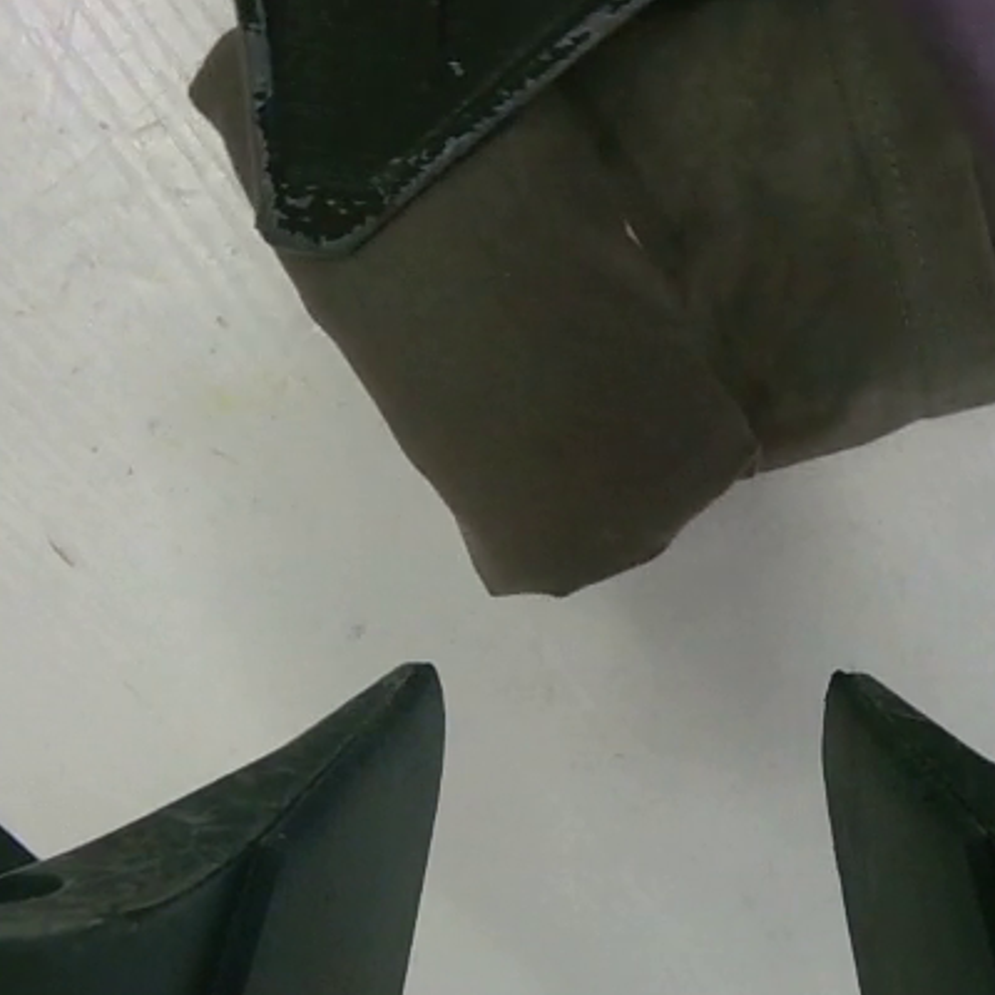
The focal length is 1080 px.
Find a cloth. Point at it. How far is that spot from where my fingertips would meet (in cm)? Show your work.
Where the fingertips would meet: pixel (629, 686), depth ~ 14.9 cm
Cloth: pixel (722, 274), depth ~ 17.8 cm
Ahead = object depth - fingertip depth = 17.8 - 14.9 = 2.9 cm
Right of the fingertips ~ 1.5 cm
Down from the fingertips ~ -6.4 cm
Total distance = sqrt(ahead**2 + right**2 + down**2) = sqrt(2.9**2 + 1.5**2 + (-6.4)**2) = 7.2 cm
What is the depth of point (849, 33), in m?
0.163
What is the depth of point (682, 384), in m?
0.169
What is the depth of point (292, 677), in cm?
22.4
